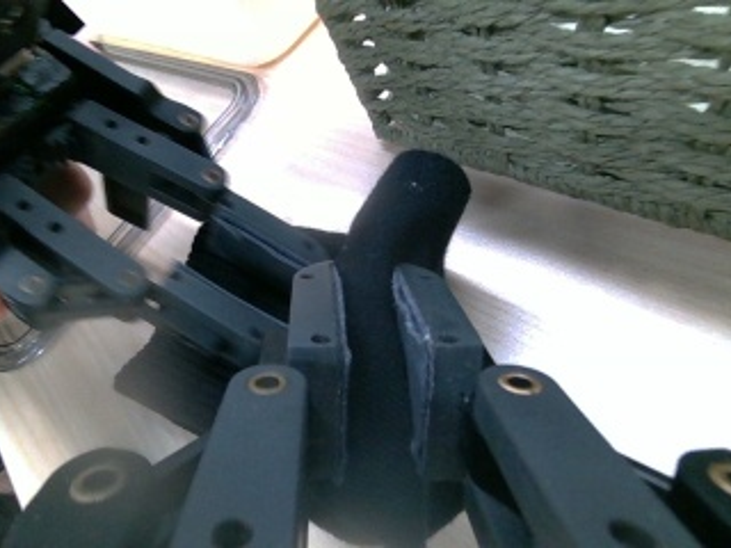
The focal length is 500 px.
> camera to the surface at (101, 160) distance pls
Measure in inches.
5.9 in.
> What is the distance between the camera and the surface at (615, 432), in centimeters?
12.3 cm.
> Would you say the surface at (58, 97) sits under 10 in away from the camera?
Yes.
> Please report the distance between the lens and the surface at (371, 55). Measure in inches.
6.5 in.
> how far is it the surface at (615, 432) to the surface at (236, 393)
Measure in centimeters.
9.9 cm.
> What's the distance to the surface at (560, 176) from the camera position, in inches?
6.1 in.
